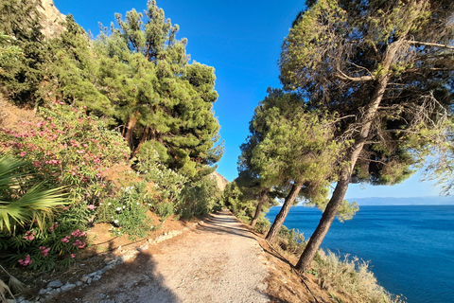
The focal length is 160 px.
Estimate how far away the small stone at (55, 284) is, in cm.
230.2
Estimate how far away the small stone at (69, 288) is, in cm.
234.2
